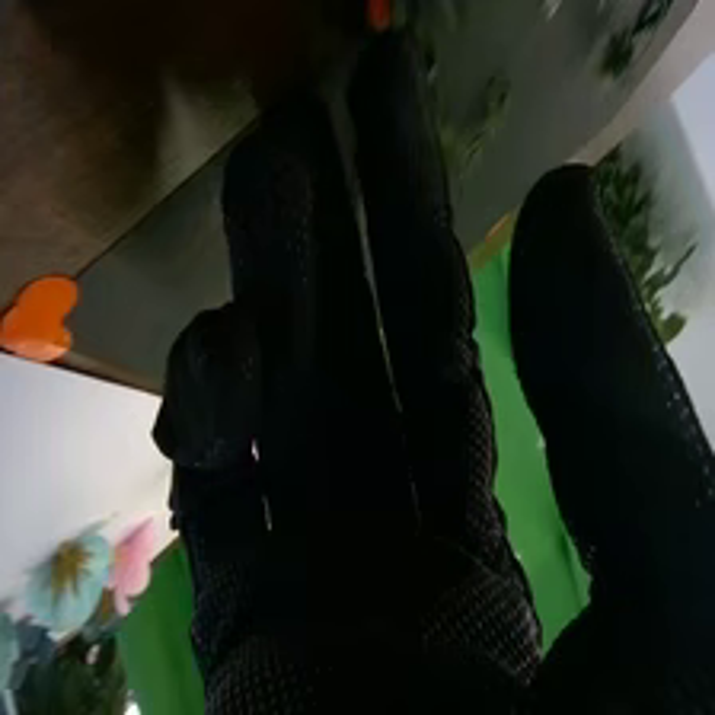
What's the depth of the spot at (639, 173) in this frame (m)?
2.361
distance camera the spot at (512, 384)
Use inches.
54.6
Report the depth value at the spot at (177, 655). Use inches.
51.1
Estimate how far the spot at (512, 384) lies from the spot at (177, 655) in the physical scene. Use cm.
136.9
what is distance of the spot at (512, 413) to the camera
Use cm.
137.9
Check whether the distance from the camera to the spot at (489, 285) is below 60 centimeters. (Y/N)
N
